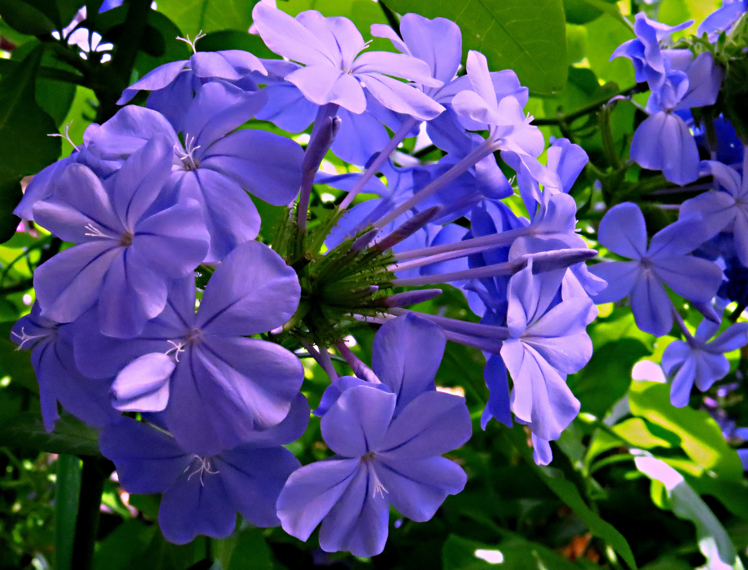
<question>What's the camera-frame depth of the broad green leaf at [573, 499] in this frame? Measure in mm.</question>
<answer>148 mm.</answer>
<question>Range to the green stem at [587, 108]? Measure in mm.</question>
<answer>172 mm.</answer>
